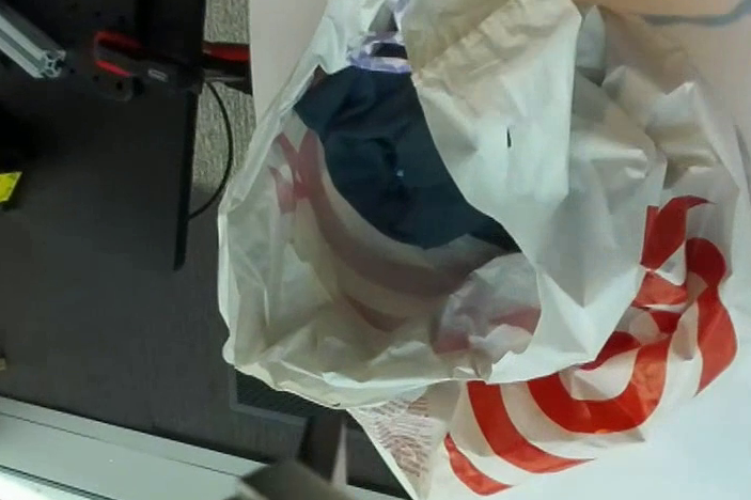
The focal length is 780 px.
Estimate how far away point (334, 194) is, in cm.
56.6
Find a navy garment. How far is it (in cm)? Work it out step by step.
Location: (360, 112)
Endpoints: (335, 73), (442, 243)
Apparent size = sqrt((442 - 335)^2 + (243 - 73)^2) = 201 px
Physical size ≈ 13.1 cm
Distance = focal length * physical size / apparent size = 780 * 13.1 / 201 = 50.8 cm
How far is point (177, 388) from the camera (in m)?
1.765
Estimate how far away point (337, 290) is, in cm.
57.2
